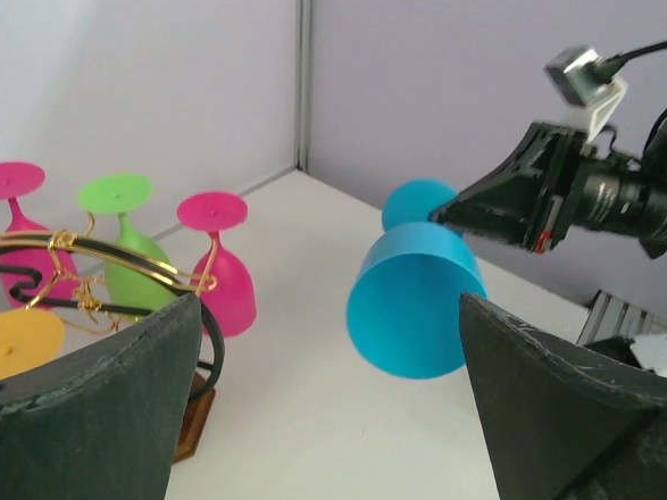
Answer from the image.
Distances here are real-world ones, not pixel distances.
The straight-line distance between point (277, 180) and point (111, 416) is 98.0cm.
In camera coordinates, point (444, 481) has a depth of 52.8cm.
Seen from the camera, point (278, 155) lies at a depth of 105.7cm.
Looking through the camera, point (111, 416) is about 8.8cm away.
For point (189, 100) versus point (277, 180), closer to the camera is point (189, 100).
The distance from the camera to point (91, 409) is 8.1cm.
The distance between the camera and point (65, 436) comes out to 7.3cm.
